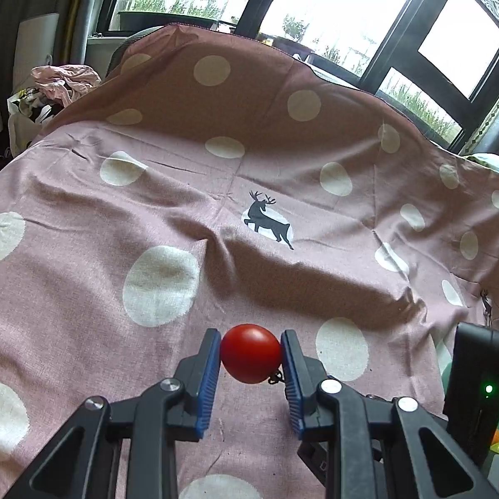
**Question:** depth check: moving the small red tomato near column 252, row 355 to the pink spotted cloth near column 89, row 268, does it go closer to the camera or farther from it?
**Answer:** farther

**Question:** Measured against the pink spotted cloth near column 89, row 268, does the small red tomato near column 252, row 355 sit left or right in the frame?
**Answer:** right

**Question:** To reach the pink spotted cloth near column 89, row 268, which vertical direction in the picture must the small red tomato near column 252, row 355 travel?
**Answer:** up

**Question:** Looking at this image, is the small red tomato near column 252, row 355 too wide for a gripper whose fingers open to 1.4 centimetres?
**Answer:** yes

